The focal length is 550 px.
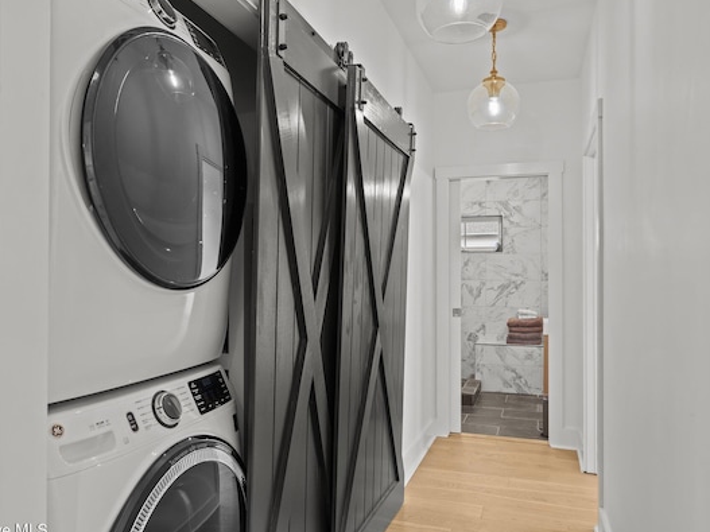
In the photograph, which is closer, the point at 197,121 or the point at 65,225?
the point at 65,225

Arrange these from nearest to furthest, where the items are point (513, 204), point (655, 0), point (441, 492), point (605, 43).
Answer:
1. point (655, 0)
2. point (605, 43)
3. point (441, 492)
4. point (513, 204)

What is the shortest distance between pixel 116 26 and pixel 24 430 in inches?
29.0

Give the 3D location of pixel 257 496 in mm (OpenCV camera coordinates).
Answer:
(-260, 617, 1475)

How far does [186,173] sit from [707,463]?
1.20m

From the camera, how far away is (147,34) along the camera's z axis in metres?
1.11

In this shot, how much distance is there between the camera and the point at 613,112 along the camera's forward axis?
237cm

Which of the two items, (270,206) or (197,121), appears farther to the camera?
(270,206)

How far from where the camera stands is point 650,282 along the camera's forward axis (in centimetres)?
157

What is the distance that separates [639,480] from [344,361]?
3.46 feet

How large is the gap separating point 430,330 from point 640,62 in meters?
2.84

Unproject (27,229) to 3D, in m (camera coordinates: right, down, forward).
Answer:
(-0.44, -0.05, 0.74)

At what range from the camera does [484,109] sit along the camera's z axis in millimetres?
3089

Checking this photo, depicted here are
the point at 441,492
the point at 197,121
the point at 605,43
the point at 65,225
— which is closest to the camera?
the point at 65,225

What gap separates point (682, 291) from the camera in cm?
122

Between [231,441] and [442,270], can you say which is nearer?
[231,441]

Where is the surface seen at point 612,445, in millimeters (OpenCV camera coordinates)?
(1101, 767, 2356)

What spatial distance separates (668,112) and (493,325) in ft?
17.0

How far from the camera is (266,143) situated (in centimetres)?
153

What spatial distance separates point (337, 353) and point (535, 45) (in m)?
2.67

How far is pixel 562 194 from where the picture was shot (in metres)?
4.21

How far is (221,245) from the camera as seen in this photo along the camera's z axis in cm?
137

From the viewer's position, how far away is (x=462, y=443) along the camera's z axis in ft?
14.0
